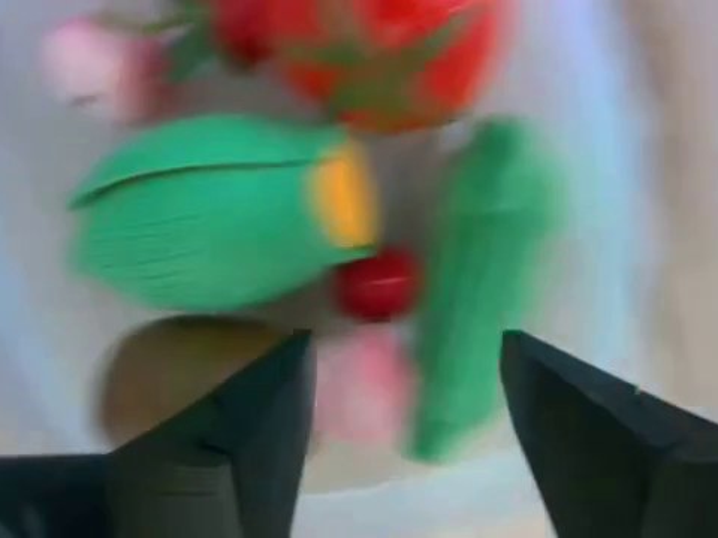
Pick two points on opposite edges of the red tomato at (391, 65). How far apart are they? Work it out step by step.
Physical size ≈ 4.7 cm
Opposite edges: (281, 65), (489, 65)
Size in pixels = 489 − 281 = 208 px
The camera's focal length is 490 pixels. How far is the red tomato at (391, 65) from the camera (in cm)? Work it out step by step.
Depth = focal length × physical size ÷ size in pixels = 490 × 4.7 ÷ 208 = 11.1 cm
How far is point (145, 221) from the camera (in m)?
0.115
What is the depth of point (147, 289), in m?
0.120
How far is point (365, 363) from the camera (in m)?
0.137
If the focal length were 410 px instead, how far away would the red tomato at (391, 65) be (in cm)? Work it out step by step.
Depth = focal length × physical size ÷ size in pixels = 410 × 4.7 ÷ 208 = 9.3 cm
